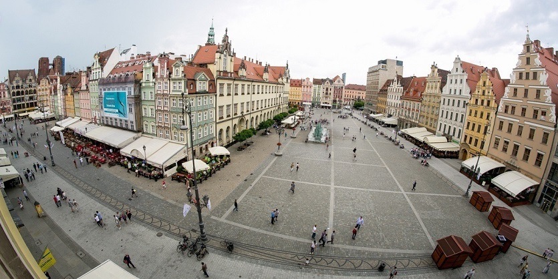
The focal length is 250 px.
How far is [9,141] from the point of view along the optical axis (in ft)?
142

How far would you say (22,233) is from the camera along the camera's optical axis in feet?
59.7

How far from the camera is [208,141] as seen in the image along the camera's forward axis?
121ft

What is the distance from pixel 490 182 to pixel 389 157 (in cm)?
1295

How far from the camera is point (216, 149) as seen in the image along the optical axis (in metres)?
34.4

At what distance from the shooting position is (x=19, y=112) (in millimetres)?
74000

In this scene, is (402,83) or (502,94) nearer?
(502,94)

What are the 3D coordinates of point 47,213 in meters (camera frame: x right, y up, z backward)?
(-19.51, -6.21, -21.05)

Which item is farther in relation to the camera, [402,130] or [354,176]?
[402,130]

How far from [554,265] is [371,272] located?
1365 cm

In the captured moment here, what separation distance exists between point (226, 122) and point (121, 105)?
613 inches

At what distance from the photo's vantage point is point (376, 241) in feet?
61.1

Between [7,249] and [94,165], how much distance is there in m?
31.4

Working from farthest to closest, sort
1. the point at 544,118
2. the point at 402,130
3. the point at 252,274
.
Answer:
1. the point at 402,130
2. the point at 544,118
3. the point at 252,274

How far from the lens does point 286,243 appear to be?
18.0 meters

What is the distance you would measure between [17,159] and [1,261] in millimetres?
42044

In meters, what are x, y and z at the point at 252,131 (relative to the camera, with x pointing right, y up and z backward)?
(-4.81, 1.50, -45.00)

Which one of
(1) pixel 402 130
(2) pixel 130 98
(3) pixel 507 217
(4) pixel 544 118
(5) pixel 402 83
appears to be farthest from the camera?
(5) pixel 402 83

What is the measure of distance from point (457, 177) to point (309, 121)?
159 feet

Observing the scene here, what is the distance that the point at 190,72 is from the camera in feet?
107

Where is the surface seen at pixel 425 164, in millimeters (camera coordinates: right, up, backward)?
(21827, -3738, -37312)

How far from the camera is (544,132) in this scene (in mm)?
26703

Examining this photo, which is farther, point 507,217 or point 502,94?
point 502,94
